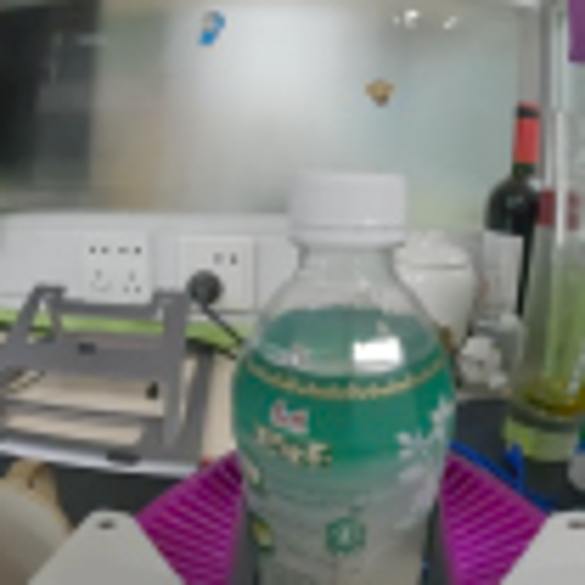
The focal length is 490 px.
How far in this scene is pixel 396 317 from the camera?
0.347 ft

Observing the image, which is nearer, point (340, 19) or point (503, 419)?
point (503, 419)

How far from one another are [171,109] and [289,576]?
1.616 feet

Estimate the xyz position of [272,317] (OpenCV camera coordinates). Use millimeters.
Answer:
(-5, 6, 112)

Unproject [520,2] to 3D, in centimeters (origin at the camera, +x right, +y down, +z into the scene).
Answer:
(25.7, -33.0, 44.8)

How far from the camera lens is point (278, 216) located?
0.527m

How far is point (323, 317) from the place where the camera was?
0.344 feet

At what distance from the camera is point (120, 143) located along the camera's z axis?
51.5cm

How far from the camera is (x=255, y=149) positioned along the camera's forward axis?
51.9cm

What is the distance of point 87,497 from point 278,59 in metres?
0.454

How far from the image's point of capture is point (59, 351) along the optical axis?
40.6 cm

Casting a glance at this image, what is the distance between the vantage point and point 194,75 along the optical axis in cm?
49.4

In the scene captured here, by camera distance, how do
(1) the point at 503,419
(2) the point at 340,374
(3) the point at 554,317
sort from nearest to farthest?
(2) the point at 340,374, (3) the point at 554,317, (1) the point at 503,419

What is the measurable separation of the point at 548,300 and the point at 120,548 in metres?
0.380

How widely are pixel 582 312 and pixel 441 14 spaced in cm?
36.2

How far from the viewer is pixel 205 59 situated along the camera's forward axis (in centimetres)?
48.9

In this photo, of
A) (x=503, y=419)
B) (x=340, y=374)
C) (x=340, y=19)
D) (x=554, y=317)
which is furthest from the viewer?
(x=340, y=19)

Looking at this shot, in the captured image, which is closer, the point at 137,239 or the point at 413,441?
the point at 413,441

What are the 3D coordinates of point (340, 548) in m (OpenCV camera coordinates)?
(0.011, 0.064, 0.110)

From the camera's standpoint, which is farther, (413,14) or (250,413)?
(413,14)

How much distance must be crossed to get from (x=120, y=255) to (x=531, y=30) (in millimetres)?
534

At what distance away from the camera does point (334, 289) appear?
107 mm

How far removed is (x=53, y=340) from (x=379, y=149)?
1.291 feet
